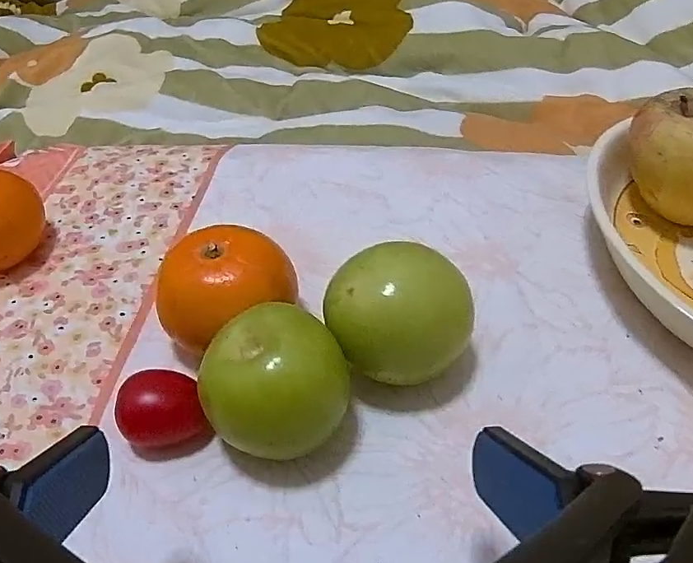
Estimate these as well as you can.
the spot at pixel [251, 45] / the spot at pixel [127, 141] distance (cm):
28
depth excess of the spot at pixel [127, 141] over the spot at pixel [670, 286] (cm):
51
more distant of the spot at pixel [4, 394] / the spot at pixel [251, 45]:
spot at pixel [251, 45]
